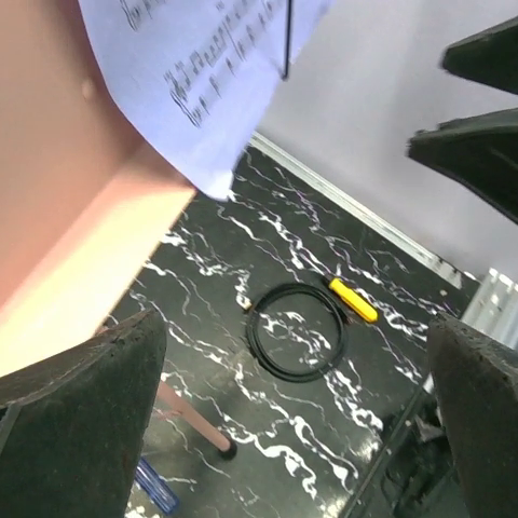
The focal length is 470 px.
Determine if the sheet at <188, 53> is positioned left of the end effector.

Yes.

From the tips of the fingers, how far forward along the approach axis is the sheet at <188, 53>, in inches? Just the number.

4.8

